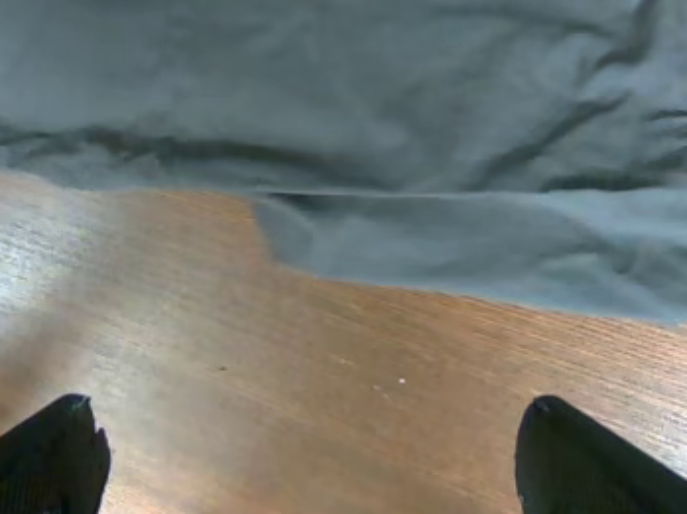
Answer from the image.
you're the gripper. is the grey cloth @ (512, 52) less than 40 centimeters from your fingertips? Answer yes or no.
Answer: Yes.
